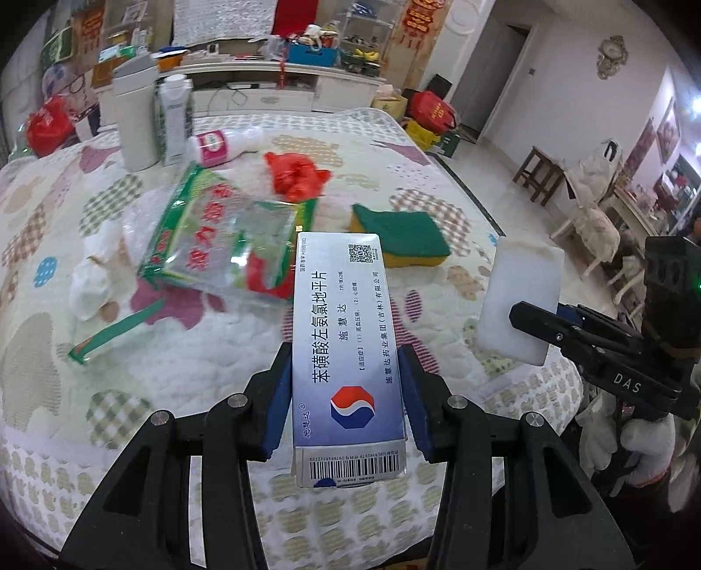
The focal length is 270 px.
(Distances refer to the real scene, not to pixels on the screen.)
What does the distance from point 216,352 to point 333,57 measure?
1791 mm

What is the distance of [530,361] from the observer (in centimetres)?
15.1

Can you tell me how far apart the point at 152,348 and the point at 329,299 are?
0.149 meters

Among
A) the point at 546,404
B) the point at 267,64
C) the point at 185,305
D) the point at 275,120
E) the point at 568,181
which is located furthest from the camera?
the point at 568,181

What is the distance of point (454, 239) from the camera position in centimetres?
33.6

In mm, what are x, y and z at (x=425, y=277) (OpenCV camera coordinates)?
(82, -10, 275)

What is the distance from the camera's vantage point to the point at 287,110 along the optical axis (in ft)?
4.730

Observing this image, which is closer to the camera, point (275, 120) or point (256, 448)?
point (256, 448)

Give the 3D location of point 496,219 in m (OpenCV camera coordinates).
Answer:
(0.994, -0.450, 1.562)

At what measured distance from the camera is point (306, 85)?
141.3 cm

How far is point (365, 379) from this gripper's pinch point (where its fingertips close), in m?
0.027

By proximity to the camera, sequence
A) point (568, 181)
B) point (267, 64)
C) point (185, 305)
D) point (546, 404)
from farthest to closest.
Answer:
point (568, 181)
point (267, 64)
point (546, 404)
point (185, 305)

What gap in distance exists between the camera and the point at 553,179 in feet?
6.568

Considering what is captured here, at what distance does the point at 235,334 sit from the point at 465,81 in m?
4.323

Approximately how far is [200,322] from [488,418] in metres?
0.196

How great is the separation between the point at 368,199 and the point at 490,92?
4151 millimetres

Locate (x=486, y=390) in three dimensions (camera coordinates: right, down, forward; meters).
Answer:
(0.126, 0.093, 0.210)

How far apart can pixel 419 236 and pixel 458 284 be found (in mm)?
70

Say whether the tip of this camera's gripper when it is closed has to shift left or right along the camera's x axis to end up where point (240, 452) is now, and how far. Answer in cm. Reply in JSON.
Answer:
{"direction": "left", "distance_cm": 2.9}

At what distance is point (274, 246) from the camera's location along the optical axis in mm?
199

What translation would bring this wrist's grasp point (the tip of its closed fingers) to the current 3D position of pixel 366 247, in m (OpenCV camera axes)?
(0.011, -0.056, 0.014)

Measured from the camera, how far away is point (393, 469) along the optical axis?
0.087 m

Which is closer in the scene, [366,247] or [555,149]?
[366,247]

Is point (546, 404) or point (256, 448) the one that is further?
point (546, 404)

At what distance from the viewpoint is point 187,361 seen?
0.542 feet

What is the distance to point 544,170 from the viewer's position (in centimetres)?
203.9

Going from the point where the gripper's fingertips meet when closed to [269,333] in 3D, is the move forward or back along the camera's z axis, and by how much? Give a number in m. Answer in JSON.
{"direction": "forward", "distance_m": 0.066}
